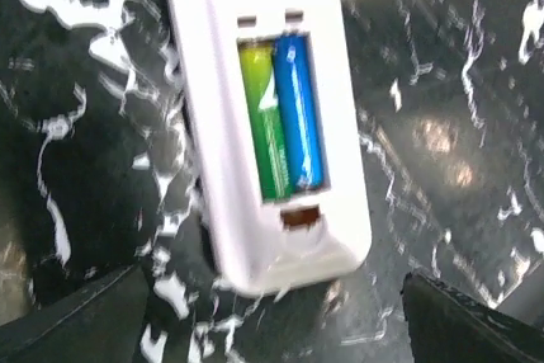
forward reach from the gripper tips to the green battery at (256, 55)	4.1 cm.
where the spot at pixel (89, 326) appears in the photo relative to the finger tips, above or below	Below.
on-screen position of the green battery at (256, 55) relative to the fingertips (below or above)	Above.
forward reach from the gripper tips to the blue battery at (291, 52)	4.2 cm.
